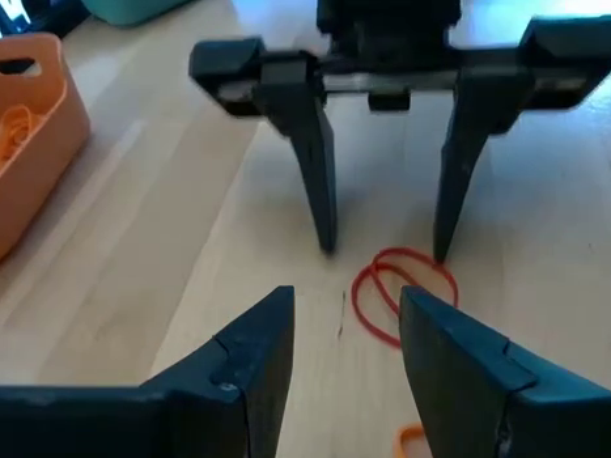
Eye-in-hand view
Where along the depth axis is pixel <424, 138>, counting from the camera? 24.2 centimeters
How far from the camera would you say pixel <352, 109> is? 27.0 centimeters
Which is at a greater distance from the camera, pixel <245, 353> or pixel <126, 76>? pixel <126, 76>
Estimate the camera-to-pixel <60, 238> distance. 22.7 centimeters
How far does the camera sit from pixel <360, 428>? 14.5 centimeters
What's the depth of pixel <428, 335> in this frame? 8.5 centimeters
